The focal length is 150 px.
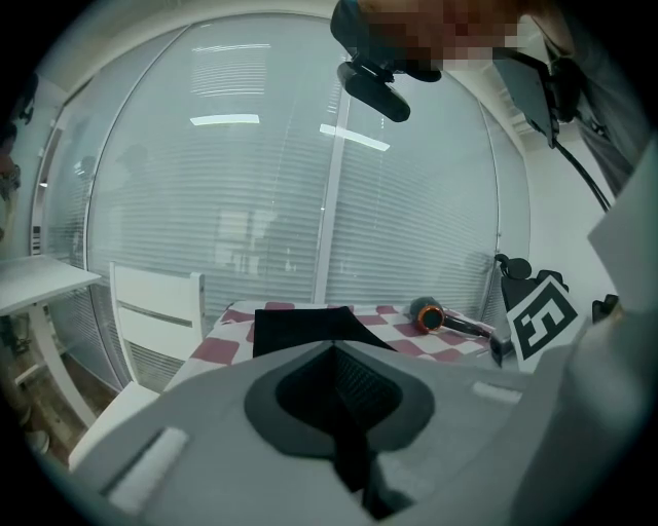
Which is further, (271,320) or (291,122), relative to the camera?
(291,122)

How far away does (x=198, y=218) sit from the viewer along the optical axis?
366mm

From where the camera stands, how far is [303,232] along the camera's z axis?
1.473 feet

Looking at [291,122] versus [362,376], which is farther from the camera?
[291,122]

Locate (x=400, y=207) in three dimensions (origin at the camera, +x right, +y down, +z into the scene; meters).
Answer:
(0.247, -0.209, 0.514)

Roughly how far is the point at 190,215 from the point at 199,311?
0.292 metres

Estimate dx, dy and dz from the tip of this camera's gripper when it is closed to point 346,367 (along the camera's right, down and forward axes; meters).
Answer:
(0.002, 0.014, -0.019)

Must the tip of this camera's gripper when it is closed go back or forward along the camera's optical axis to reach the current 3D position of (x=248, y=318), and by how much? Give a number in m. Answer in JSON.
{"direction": "forward", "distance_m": 0.216}

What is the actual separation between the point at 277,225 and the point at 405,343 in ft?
1.490

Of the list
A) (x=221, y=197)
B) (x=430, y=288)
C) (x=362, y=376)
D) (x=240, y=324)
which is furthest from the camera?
(x=430, y=288)

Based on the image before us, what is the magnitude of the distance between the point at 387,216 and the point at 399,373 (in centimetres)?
52.1

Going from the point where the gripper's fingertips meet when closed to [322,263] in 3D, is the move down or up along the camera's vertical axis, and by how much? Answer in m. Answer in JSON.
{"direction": "up", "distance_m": 0.057}

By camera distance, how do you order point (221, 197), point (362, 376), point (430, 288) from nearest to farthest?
point (362, 376) < point (221, 197) < point (430, 288)

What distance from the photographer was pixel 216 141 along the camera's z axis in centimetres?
33.6

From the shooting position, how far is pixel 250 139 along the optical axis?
363 mm

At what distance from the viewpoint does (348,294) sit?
51.0cm

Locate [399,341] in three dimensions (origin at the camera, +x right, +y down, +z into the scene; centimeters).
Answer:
(15.4, 17.6, 31.7)

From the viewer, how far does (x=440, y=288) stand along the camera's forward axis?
2.000ft

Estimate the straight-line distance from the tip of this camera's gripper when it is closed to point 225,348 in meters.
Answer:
0.235

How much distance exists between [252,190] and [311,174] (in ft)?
0.591

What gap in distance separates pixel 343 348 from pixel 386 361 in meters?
0.031

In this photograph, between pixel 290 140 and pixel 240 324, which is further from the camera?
pixel 290 140

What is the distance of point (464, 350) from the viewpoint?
264 mm

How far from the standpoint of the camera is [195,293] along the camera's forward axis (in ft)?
0.916

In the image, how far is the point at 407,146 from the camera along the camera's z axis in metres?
0.485

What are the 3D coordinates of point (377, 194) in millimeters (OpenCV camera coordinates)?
(156, -239, 490)

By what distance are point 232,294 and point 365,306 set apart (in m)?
0.425
